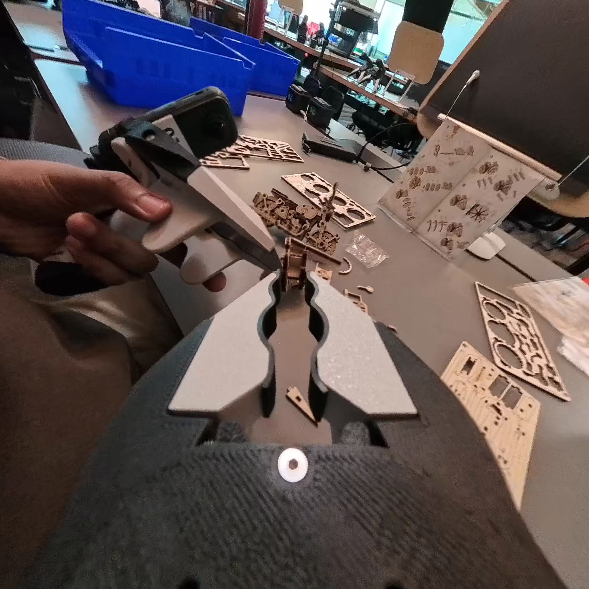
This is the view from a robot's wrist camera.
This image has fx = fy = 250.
In this picture, how far from the camera is the open instruction sheet at 456,197? Answer in a sentence.
The camera is separated from the open instruction sheet at 456,197 by 41.8 centimeters.

Check whether the distance from the camera to the surface at 203,47 exceeds 48 centimeters.
Yes.

how much deeper in the frame is the surface at 6,20 than the grey bench at 414,306
Answer in a sentence.
With the grey bench at 414,306 set to zero depth, the surface at 6,20 sits at 32.9 centimeters.

What's farther from the viewpoint: the surface at 444,229 or the partly built wooden motorcycle model at 296,217? Answer in a sentence.
Comparing how far the surface at 444,229 and the partly built wooden motorcycle model at 296,217 are from the camera, the farther is the surface at 444,229.

Could you tell me how far apart the partly built wooden motorcycle model at 296,217 and the grey bench at 414,306 really are? Answer in a sentence.
The direct distance between the partly built wooden motorcycle model at 296,217 and the grey bench at 414,306 works out to 19.2 centimeters.

Which of the surface at 397,49 and the surface at 15,199 is at the front, depth-wise? Answer in a sentence.
In this photo, of the surface at 397,49 and the surface at 15,199, the one closer to the camera is the surface at 15,199.

closer to camera: the surface at 203,563 or the surface at 462,284? Answer in a sentence.
In the depth comparison of the surface at 203,563 and the surface at 462,284, the closer one is the surface at 203,563.

How far is the open instruction sheet at 456,197 to the surface at 397,49? Answer in a sentence.
As the crow flies, the open instruction sheet at 456,197 to the surface at 397,49 is 190.3 centimeters.

